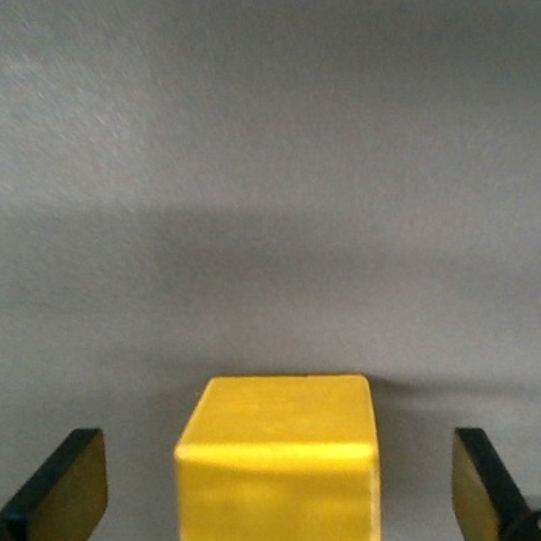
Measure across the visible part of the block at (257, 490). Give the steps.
Actual size: about 4.7 cm
Edge pixels: (177, 492), (381, 489)
Apparent size = sqrt((381 - 177)^2 + (492 - 489)^2) = 204 px
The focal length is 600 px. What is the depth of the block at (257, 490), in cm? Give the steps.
Depth = focal length * actual size / apparent size = 600 * 4.7 / 204 = 13.8 cm
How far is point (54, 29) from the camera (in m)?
0.174
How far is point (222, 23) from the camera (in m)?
0.173
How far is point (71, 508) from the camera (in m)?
0.131
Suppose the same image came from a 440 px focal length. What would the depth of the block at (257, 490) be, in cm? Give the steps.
Depth = focal length * actual size / apparent size = 440 * 4.7 / 204 = 10.1 cm
